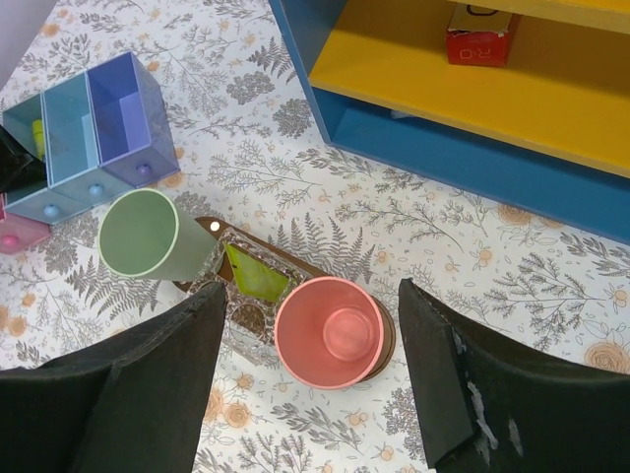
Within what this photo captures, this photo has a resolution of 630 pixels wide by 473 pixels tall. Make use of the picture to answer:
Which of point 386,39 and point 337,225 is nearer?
point 386,39

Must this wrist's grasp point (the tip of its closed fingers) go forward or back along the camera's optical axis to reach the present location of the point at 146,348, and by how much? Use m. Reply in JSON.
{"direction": "back", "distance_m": 0.065}

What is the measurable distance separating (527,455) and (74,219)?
654 mm

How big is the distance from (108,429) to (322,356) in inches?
13.54

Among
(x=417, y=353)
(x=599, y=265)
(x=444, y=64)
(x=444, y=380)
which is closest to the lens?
(x=444, y=380)

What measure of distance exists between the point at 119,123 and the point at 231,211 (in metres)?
0.235

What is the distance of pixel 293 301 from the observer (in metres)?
0.328

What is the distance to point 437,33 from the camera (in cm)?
36.4

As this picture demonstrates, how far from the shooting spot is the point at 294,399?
1.465ft

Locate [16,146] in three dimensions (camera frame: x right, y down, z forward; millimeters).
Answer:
(-385, -121, 492)

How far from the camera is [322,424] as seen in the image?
434 mm

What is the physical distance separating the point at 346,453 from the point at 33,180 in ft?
1.771

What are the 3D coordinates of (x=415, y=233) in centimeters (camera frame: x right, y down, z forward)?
(12.1, -0.9, 46.5)

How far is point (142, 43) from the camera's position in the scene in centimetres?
63.8

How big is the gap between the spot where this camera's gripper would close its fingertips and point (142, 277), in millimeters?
266

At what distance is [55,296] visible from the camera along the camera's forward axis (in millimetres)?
551

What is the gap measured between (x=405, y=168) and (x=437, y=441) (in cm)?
41.2

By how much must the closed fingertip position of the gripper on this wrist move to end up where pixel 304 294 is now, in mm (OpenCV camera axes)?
(-8, 27, 183)

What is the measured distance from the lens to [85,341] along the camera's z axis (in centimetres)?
52.3

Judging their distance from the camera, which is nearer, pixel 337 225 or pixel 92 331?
pixel 337 225

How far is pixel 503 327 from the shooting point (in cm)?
41.9

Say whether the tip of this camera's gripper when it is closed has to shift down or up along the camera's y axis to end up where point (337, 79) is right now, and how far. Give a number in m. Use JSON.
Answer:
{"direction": "up", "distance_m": 0.176}

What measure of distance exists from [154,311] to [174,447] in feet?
1.493

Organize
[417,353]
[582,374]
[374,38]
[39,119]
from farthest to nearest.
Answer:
1. [39,119]
2. [374,38]
3. [417,353]
4. [582,374]

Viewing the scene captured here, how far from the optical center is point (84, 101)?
0.581m

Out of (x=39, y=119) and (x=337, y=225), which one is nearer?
(x=337, y=225)

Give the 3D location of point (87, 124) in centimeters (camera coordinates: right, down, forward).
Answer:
(-36.2, -18.4, 60.7)
